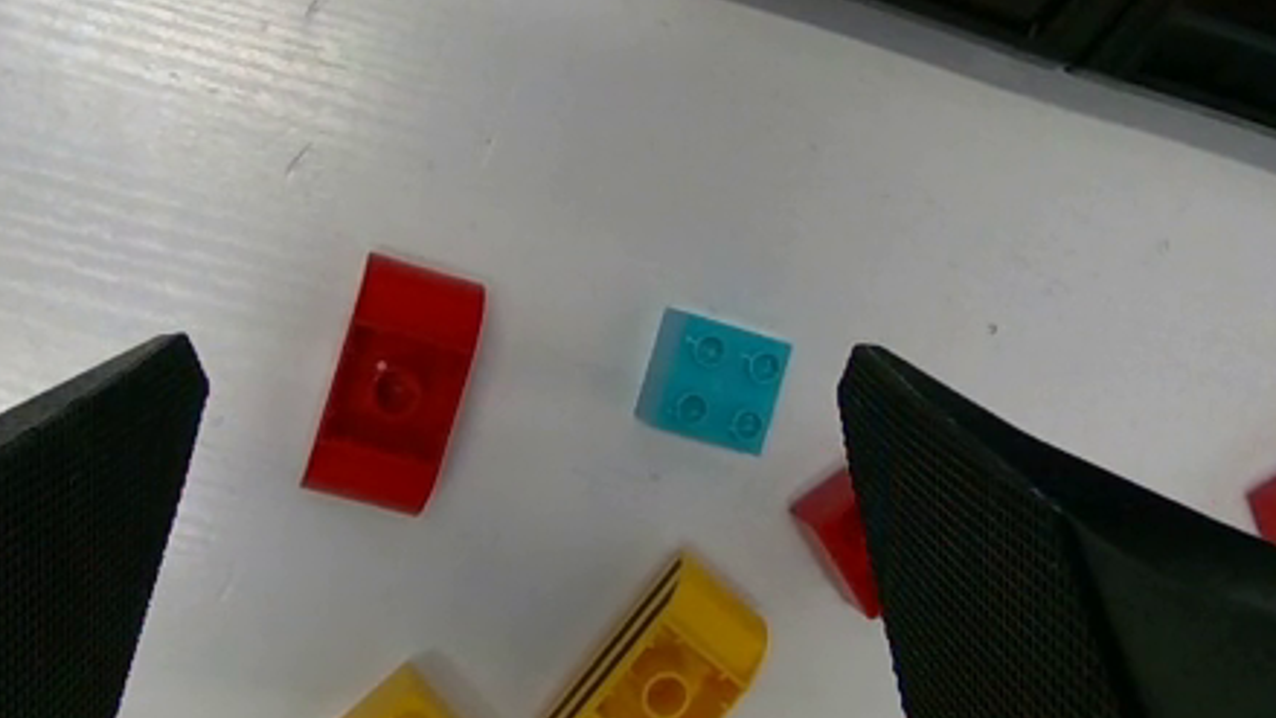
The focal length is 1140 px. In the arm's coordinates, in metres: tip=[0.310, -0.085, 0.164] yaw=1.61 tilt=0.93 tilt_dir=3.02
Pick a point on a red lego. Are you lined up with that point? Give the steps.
Red lego: at (420, 321)
Where the gripper would land if it went straight down: (427, 318)
Gap right in the image ≈ -0.002 m
Gap up in the image ≈ -0.001 m
Image right, in the arm's axes = (cos(yaw), sin(yaw)) = (cos(1.61), sin(1.61)) = (-0.039, 0.999)
Image up, in the arm's axes = (-sin(yaw), cos(yaw)) = (-0.999, -0.039)
Move = gap right × image right + gap up × image up = -0.002 × (-0.039, 0.999) + (-0.001) × (-0.999, -0.039) = (0.001, -0.002) m
Goal = tip + move = (0.310, -0.085) + (0.001, -0.002) = (0.311, -0.087) m
Distance to move = √(0.001² + (-0.002)²) = 0.002 m
Lined up (within 0.02 m)? 0.002 < 0.02, so yes
